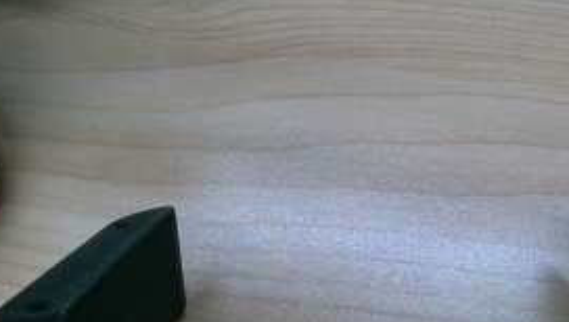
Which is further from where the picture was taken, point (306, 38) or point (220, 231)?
point (306, 38)

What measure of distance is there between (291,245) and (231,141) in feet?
0.09

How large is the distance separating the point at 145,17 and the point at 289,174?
0.183ft

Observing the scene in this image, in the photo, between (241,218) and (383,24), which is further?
(383,24)

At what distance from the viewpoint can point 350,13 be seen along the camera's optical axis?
10.9cm

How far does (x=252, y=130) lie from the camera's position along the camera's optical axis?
3.71 inches

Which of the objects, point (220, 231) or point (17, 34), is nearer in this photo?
point (220, 231)

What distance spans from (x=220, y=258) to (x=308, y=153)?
0.03 meters

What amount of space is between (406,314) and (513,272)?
0.066ft

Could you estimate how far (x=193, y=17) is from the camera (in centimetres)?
11.3

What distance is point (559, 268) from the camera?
71 mm

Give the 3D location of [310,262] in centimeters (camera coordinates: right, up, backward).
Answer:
(0.5, -1.8, -7.8)

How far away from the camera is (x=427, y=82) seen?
0.314 ft

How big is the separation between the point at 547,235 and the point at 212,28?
0.08m

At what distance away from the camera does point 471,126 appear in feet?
0.29

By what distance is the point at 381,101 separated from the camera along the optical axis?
0.10 metres

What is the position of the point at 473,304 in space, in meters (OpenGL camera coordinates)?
(0.031, -0.024, -0.070)

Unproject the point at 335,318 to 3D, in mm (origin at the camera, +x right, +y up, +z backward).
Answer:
(8, -26, -72)

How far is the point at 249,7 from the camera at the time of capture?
113 mm

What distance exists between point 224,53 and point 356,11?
3.2 centimetres

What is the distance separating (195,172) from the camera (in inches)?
3.55
